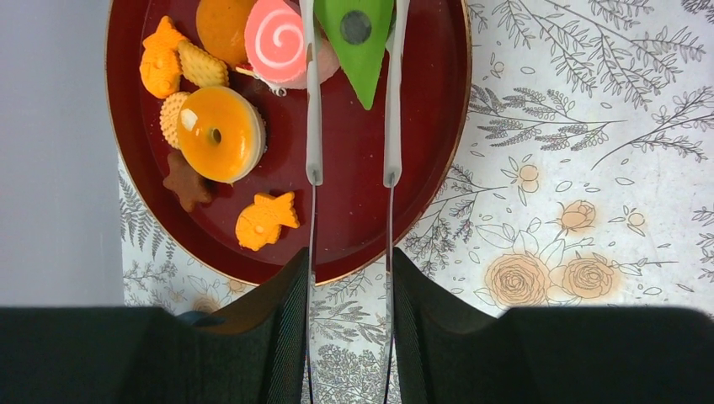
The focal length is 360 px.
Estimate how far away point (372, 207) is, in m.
0.262
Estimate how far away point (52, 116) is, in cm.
33.6
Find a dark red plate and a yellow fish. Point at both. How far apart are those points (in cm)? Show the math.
Dark red plate: at (437, 48), depth ≈ 22.6 cm
Yellow fish: at (271, 214), depth ≈ 27.9 cm
Gap across the image ≈ 15.7 cm
Depth gap = 27.9 - 22.6 = 5.3 cm
Straight-line distance = √(gap across the image² + depth gap²) = √(15.7² + 5.3²) = 16.6 cm
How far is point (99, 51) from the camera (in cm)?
35.7
